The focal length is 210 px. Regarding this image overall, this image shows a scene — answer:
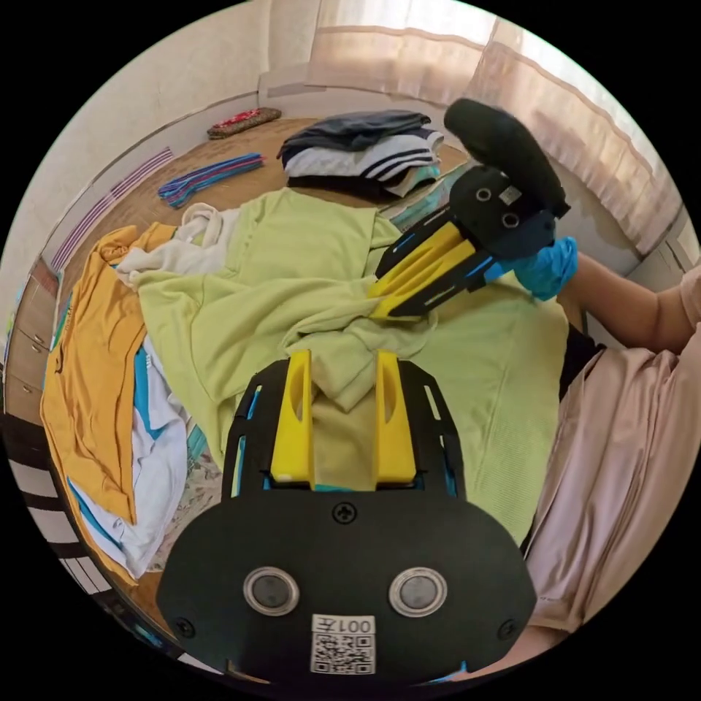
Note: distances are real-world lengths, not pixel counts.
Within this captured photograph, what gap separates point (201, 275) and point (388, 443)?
0.371 metres

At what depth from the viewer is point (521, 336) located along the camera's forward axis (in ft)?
0.708

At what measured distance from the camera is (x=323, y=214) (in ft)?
1.178

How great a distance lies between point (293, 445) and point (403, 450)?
41 millimetres

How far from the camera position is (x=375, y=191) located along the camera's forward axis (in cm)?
40.5

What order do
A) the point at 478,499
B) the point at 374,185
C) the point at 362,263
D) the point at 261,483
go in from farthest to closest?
the point at 374,185, the point at 362,263, the point at 478,499, the point at 261,483

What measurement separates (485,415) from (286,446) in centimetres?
22.5

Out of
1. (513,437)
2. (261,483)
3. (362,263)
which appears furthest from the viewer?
(362,263)

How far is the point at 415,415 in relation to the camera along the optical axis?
8.2cm

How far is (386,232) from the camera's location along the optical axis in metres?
0.355

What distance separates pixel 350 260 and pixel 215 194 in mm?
632

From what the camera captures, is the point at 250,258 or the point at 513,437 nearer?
the point at 513,437

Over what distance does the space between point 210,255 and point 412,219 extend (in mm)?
497

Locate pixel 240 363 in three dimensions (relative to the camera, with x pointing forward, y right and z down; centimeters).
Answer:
(23.0, -14.0, 1.1)

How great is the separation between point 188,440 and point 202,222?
1.493ft

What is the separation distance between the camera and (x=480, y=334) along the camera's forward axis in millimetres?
243

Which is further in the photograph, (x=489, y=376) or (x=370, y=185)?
(x=370, y=185)

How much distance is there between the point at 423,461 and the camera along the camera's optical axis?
0.214 ft

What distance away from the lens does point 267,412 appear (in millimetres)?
81

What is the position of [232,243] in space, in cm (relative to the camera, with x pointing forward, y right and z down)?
(33.3, -24.4, -22.1)

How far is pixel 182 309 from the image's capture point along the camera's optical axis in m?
0.249

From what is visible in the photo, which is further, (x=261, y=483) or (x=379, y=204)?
(x=379, y=204)

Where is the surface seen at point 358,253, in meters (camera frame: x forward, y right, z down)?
(0.308, 0.006, -0.162)
